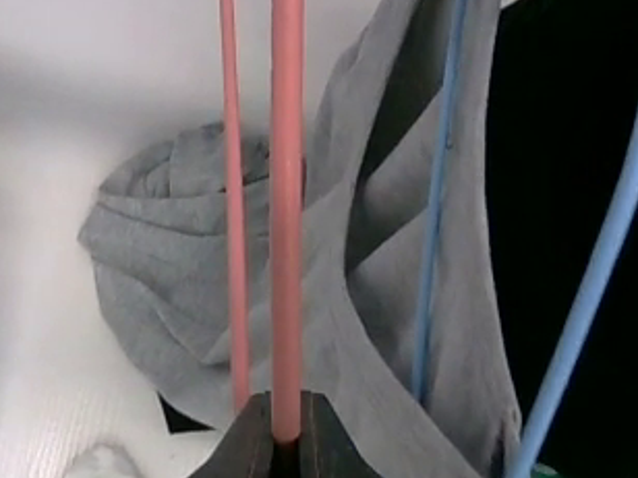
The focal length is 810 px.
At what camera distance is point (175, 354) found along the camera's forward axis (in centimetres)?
47.3

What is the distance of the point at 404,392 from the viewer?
20.7 cm

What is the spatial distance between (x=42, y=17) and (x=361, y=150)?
0.319 metres

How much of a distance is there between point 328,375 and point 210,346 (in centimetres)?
19.2

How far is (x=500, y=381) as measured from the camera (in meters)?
0.175

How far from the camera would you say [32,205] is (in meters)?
0.515

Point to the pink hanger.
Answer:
[286, 123]

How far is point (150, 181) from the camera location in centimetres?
50.8

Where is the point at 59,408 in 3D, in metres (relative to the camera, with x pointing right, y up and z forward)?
(-0.161, -0.105, 0.487)

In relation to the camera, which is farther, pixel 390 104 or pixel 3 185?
pixel 3 185

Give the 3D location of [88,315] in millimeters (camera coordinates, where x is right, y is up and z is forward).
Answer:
(-147, -49, 506)

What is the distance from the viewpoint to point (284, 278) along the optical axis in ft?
0.390

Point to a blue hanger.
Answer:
[618,226]

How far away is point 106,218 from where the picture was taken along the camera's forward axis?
50.5cm

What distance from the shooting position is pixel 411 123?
31.9cm

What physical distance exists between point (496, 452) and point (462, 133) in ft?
0.347

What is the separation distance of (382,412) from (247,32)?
411mm

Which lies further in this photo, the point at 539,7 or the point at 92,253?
the point at 92,253

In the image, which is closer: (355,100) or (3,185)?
(355,100)
